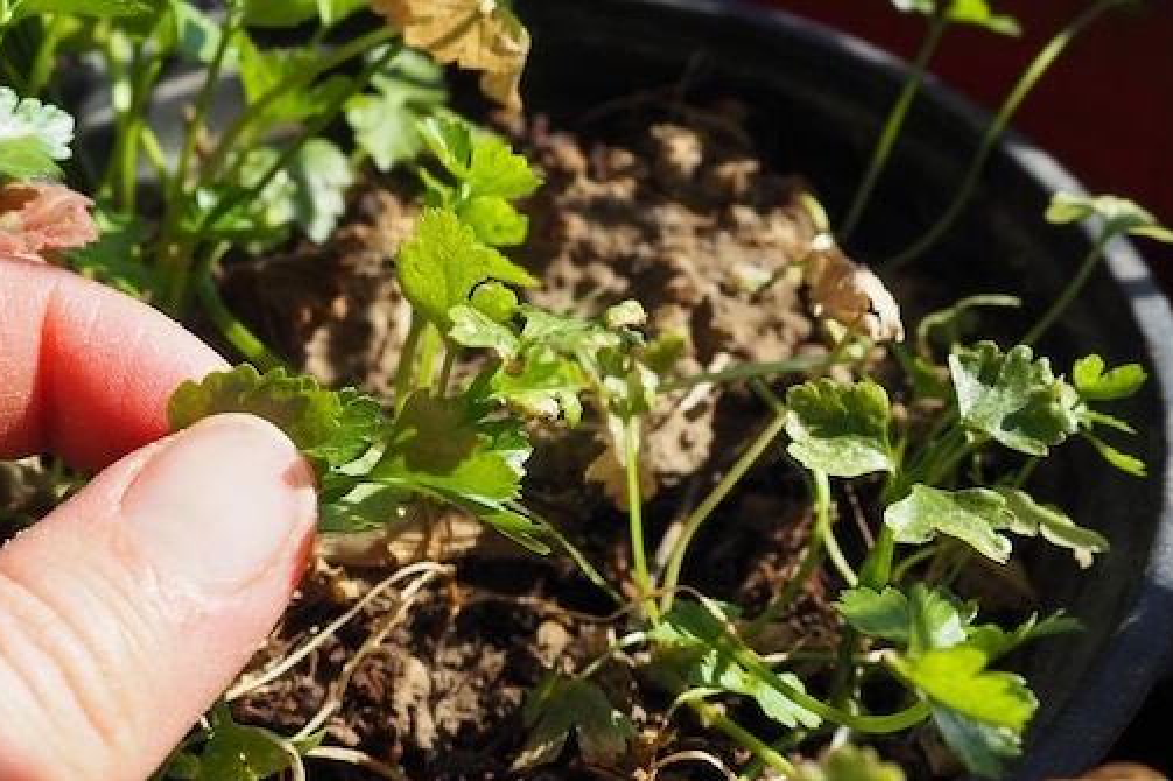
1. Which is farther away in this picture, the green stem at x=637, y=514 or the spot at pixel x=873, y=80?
spot at pixel x=873, y=80
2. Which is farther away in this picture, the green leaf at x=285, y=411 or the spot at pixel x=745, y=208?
spot at pixel x=745, y=208
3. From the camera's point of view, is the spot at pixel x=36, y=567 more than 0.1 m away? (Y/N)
Y
